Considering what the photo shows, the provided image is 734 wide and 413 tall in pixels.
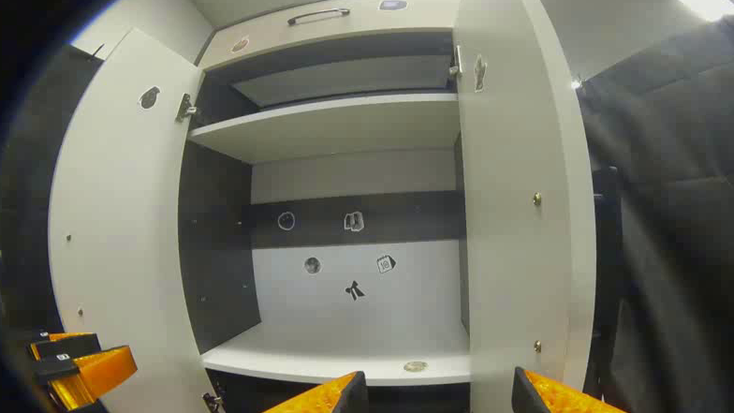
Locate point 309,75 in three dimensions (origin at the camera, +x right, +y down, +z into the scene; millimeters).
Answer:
(-151, -349, 637)

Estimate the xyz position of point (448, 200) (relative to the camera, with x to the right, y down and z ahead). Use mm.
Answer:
(186, -17, 664)

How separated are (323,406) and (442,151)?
66.6 centimetres

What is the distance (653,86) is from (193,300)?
4.679 feet

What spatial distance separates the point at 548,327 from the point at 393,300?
547 millimetres

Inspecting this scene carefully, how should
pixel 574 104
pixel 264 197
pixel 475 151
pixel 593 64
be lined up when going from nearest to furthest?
pixel 574 104 → pixel 475 151 → pixel 264 197 → pixel 593 64

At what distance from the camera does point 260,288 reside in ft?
2.314

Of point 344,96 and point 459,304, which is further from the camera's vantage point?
point 344,96

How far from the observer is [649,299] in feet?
1.912

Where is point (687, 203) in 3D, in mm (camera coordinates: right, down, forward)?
(884, -63, 478)

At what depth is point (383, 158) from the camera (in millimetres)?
709

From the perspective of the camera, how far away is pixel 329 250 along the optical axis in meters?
0.693

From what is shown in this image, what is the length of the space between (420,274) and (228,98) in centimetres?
65.5

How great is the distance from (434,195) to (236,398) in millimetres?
672

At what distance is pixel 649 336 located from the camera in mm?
536

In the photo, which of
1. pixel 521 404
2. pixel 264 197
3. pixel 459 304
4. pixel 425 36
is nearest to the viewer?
pixel 521 404

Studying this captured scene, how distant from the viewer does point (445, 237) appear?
2.139 feet

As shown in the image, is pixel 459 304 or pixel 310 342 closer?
pixel 310 342

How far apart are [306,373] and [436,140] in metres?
0.572

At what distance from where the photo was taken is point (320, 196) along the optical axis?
71.8 cm

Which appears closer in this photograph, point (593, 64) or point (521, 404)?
point (521, 404)

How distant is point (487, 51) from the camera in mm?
243

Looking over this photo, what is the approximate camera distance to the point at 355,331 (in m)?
0.596
